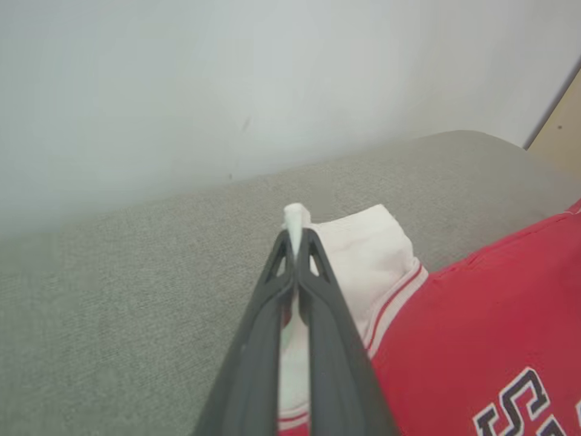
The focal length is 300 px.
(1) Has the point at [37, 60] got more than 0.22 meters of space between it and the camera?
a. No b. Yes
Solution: b. Yes
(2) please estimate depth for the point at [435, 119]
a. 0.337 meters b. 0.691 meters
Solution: b. 0.691 meters
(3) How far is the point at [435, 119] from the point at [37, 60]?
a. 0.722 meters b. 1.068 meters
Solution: a. 0.722 meters
